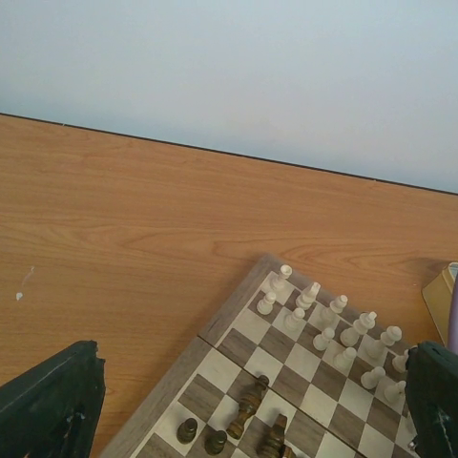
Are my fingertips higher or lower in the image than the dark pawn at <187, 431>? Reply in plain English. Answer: The fingertips are higher in the image.
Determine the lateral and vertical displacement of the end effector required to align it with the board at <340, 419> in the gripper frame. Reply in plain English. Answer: Move the gripper 7.9 centimeters to the right and 23.0 centimeters down.
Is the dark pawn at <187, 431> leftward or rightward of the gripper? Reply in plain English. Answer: Hmm, left.
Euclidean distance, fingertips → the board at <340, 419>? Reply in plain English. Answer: About 29.5 centimeters.
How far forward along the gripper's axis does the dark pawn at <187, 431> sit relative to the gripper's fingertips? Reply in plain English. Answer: 12.0 centimeters more.
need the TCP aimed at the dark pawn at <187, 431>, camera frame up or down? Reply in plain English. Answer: I'd say down.
